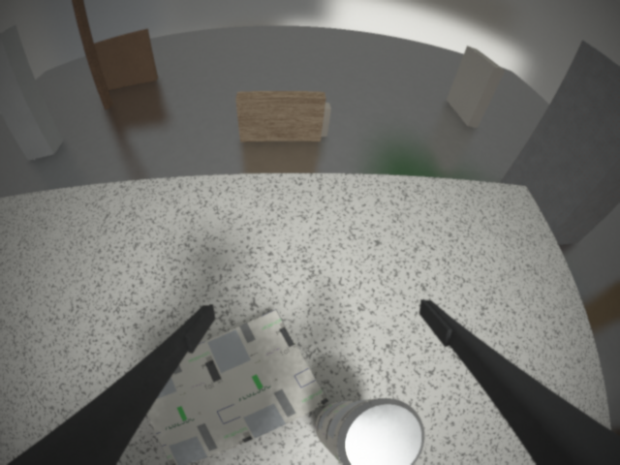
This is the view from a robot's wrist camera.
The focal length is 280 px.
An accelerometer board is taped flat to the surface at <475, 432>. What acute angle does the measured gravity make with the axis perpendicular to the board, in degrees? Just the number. 0
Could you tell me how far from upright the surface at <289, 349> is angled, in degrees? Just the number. 90
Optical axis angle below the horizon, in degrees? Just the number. 55
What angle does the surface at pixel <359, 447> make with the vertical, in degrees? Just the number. 90
